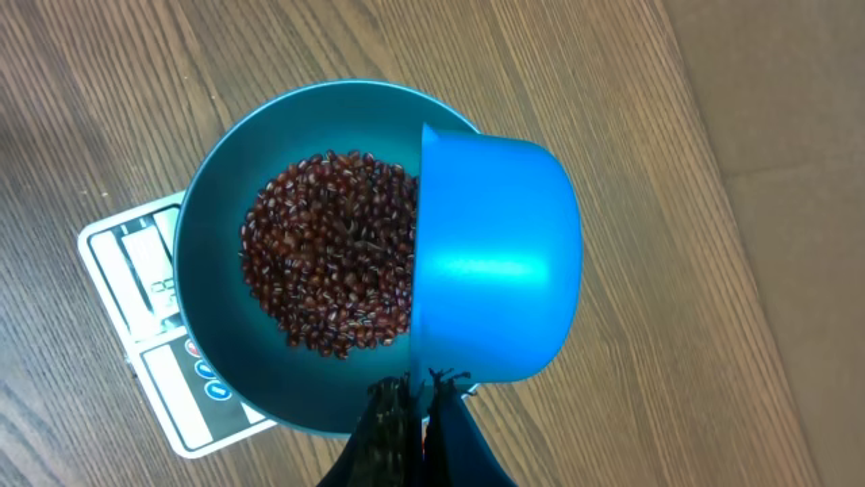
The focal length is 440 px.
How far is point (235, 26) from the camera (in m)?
0.283
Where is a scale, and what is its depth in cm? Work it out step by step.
Location: (206, 418)
Edge pixels: (127, 211), (220, 448)
Apparent size = √((220 − 127)² + (448 − 211)²) = 255 px
Real size ≈ 15.1 cm
Distance from the camera = focal length × real size / apparent size = 440 × 15.1 / 255 = 26.1 cm
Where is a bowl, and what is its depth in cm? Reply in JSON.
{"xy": [365, 115], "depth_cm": 22.9}
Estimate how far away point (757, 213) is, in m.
0.384
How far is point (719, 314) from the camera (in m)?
0.397
